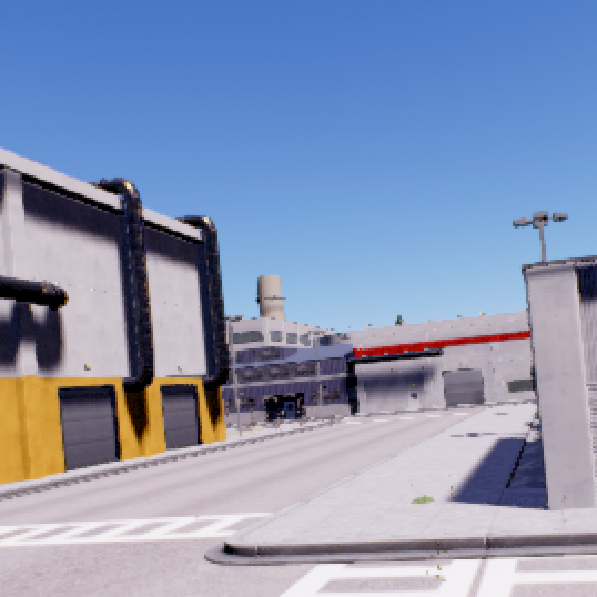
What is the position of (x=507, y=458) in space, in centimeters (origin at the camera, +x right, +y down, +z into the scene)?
(716, 553, 2314)

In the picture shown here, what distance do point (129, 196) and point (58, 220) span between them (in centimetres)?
518

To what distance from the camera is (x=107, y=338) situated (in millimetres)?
42895

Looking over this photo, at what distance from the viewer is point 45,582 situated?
13.2 metres

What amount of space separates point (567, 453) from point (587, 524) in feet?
6.41

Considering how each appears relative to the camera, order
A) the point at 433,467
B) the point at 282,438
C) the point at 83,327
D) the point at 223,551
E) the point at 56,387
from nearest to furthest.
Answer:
the point at 223,551, the point at 433,467, the point at 56,387, the point at 83,327, the point at 282,438

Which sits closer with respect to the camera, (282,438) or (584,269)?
(584,269)

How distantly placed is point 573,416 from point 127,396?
113ft

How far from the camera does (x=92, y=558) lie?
49.2 ft

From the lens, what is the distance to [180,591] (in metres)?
11.4

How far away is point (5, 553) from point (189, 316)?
3623 centimetres

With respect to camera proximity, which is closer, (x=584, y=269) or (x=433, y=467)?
(x=584, y=269)

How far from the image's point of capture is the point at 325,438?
49.1m

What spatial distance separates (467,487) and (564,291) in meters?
6.37

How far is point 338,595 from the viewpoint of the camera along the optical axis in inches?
395

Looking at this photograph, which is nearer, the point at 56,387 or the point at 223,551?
the point at 223,551

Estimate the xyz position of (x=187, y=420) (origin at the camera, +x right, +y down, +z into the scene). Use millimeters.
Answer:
(-7648, 8958, 50640)

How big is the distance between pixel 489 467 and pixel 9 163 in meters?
27.3

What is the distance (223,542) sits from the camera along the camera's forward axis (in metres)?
14.8

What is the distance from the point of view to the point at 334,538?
13.0 metres

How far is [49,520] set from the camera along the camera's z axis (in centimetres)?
2160

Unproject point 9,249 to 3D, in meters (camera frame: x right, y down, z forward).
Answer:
(-13.61, -2.02, 36.18)

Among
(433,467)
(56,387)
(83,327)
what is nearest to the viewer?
(433,467)
